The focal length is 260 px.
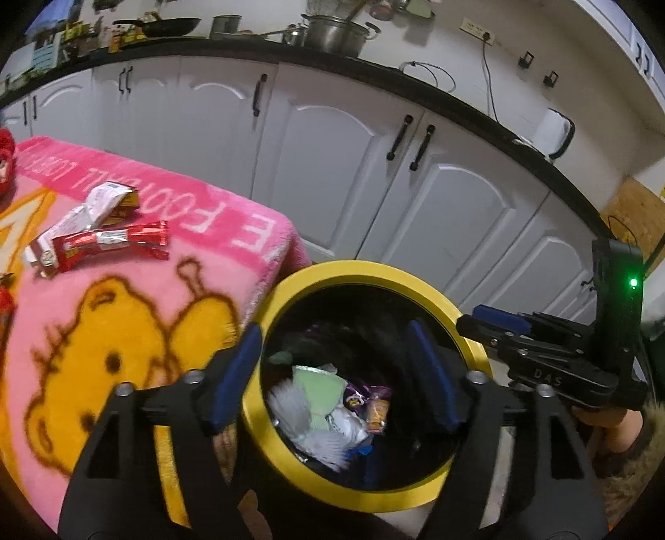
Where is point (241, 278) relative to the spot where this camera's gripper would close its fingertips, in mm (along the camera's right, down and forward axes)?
(-69, -23, 56)

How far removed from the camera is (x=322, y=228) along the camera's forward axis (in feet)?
2.576

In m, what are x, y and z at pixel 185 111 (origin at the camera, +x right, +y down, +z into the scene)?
(-0.501, -0.522, 0.652)

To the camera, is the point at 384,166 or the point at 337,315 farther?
the point at 384,166

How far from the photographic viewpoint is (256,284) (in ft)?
0.640

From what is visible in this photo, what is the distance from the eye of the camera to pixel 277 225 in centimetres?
24.6

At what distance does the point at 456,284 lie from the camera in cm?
74.8

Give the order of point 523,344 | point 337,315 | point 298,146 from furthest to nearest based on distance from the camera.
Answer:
1. point 298,146
2. point 337,315
3. point 523,344

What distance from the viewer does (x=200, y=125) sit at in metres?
0.676

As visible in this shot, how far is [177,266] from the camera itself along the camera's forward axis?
0.560 ft

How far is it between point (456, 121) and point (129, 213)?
622 millimetres

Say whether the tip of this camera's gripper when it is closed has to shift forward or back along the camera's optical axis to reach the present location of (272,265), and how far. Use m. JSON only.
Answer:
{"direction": "forward", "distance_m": 0.087}

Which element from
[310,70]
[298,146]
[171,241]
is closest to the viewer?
[171,241]

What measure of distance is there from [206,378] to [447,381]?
0.084 m

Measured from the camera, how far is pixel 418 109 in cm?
49.0

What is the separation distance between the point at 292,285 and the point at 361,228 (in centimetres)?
51.7

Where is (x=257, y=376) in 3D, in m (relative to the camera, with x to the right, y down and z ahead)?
(-0.060, 0.090, 0.183)

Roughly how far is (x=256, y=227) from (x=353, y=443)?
31.6 centimetres

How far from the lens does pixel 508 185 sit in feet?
1.678

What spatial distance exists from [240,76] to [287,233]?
0.614 meters

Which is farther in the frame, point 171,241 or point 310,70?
point 310,70

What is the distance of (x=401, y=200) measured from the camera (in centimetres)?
64.7

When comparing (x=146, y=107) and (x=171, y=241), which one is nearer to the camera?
(x=171, y=241)

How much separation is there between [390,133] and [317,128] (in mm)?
187

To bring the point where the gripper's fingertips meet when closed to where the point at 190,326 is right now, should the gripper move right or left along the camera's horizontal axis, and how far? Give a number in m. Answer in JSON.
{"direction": "left", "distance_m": 0.091}

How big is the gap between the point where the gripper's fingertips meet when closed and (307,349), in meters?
0.290

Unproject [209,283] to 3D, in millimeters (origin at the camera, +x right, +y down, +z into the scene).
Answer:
(-89, 14, 171)
